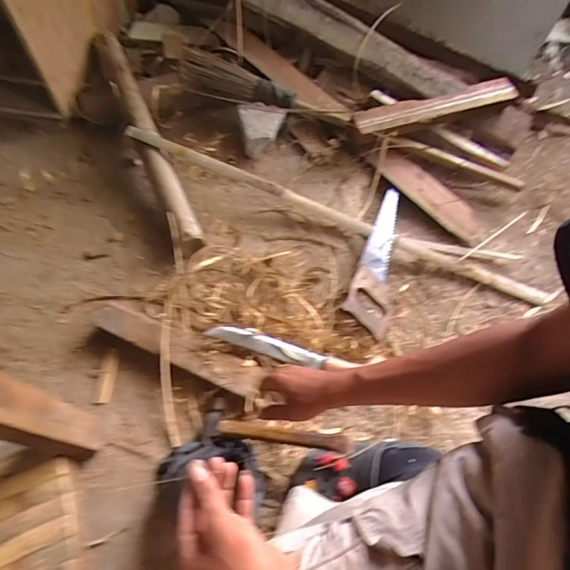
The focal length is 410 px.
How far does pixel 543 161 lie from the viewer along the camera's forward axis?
1084 millimetres

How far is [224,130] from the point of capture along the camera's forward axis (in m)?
1.01

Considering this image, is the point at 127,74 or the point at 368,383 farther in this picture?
the point at 127,74

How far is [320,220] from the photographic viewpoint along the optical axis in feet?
3.03

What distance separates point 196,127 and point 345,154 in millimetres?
379

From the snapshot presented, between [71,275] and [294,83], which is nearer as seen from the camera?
[71,275]

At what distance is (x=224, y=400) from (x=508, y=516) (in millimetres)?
470

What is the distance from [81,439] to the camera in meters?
0.62

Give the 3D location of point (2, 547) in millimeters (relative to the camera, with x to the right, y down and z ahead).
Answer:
(-379, 352, 546)

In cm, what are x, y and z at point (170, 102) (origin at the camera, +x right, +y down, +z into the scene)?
(-28.6, -45.9, 102.0)

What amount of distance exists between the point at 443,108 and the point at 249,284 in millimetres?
665

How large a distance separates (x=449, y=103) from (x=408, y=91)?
0.12 meters

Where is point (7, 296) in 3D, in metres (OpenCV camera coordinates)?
(-0.557, 0.023, 0.816)

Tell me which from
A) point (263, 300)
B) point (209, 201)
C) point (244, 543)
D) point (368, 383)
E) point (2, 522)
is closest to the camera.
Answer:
point (244, 543)

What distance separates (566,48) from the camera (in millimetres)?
1323

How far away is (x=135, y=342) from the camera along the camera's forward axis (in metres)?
0.74

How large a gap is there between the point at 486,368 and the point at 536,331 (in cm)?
6.6

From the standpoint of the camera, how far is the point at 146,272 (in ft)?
2.82

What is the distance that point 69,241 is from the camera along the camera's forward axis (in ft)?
2.90

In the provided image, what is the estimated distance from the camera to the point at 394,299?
867 mm

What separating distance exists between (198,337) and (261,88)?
0.63 m

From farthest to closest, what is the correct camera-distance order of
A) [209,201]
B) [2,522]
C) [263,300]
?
[209,201]
[263,300]
[2,522]
